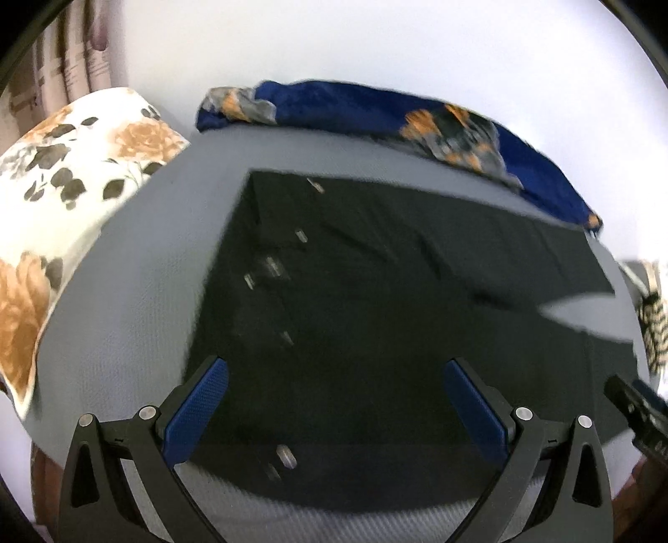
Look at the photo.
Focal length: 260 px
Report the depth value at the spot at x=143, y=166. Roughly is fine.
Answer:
It's 33 centimeters away.
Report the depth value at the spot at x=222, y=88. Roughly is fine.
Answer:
It's 41 centimeters away.
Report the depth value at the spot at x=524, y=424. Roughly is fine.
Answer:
It's 6 centimeters away.
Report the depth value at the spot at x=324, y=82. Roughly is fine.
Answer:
It's 38 centimeters away.
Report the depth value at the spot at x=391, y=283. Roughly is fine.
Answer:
It's 24 centimeters away.
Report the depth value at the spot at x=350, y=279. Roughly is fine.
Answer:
It's 24 centimeters away.
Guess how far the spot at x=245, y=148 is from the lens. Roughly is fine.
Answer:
Maybe 38 centimeters.
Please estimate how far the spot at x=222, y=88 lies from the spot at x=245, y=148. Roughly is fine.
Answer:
It's about 23 centimeters.
